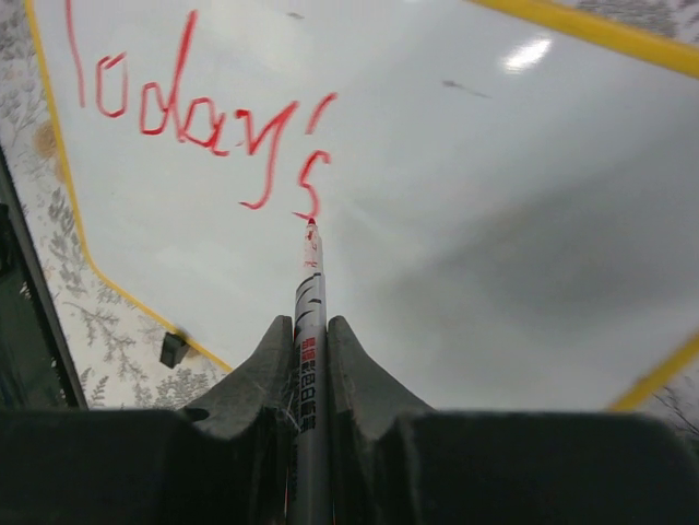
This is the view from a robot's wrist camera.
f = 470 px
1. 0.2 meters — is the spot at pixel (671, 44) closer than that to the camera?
Yes.
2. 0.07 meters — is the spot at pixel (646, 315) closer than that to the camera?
No.
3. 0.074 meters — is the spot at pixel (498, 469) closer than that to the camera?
Yes.
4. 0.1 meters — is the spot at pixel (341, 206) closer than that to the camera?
No.
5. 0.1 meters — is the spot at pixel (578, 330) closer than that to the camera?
No.
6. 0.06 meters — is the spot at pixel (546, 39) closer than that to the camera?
No.
